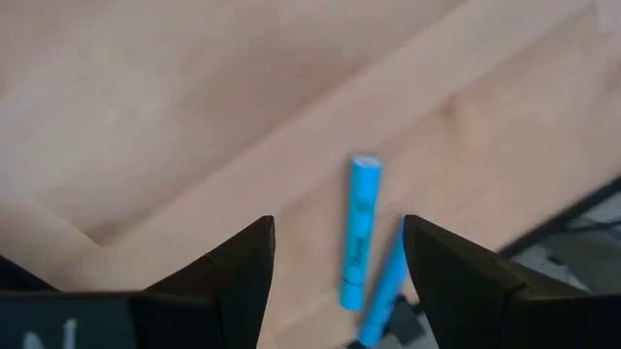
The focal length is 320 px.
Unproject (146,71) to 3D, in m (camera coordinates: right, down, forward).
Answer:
(-0.085, -0.054, 0.158)

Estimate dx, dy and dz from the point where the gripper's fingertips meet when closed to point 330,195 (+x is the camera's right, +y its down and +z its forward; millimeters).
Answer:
(2, -7, 104)

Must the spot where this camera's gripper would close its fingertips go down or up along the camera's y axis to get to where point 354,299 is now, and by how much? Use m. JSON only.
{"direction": "down", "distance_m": 0.074}

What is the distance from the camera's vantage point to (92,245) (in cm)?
19.2

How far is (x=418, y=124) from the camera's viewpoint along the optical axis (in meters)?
0.204

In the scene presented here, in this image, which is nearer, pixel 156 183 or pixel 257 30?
pixel 257 30

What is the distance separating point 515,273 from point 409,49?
0.151 metres

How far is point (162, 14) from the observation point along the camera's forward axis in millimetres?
150

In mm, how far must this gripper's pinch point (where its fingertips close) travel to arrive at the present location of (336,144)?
97

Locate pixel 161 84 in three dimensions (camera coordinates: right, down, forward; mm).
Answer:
(-79, -48, 162)

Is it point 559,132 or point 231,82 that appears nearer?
point 231,82

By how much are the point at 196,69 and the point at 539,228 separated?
0.297 m

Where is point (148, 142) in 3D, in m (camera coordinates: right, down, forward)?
(-0.091, -0.020, 0.174)

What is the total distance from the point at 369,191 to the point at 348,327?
0.145m

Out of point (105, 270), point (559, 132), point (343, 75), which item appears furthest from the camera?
point (559, 132)

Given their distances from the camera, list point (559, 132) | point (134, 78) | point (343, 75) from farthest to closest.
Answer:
point (559, 132) → point (343, 75) → point (134, 78)

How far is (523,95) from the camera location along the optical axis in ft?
0.694

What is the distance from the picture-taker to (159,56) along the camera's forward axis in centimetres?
15.7

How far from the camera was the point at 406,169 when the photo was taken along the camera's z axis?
0.217 m

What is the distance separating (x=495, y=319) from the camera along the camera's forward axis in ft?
0.202

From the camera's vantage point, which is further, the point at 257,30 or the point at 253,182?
the point at 253,182

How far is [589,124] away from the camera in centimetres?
23.5

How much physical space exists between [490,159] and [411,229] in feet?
0.544

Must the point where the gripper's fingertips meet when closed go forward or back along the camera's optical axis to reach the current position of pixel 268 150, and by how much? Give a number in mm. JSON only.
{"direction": "forward", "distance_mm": 81}

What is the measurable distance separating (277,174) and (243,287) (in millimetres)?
130

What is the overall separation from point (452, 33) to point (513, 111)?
77 mm

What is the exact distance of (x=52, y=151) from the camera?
0.165 m
